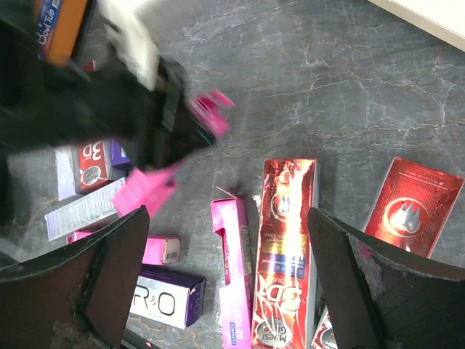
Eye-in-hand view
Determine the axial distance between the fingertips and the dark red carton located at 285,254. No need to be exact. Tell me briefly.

About 4 cm, forward only.

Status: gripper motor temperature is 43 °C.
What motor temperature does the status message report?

It reports a gripper motor temperature of 43 °C.

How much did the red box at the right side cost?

I can't tell its price from the photo.

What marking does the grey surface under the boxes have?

Thin, pale, scratch-like streaks

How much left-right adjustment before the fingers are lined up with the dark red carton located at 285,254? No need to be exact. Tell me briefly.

6 cm to the right to line up with the dark red carton located at 285,254.

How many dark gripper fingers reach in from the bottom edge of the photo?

There are two.

